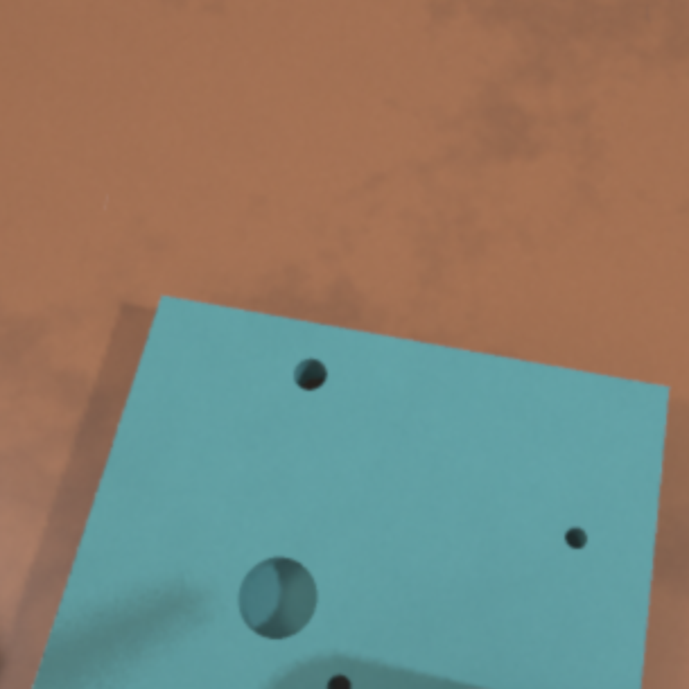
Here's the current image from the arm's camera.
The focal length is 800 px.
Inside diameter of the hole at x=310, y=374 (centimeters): 0.9 centimeters
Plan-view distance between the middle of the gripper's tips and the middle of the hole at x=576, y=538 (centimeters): 5.7 centimeters
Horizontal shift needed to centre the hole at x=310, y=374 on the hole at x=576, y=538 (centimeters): 8.0 centimeters
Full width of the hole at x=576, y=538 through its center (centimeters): 0.5 centimeters
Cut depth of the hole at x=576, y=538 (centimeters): 0.9 centimeters
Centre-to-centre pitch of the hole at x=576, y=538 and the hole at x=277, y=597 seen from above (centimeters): 7.5 centimeters
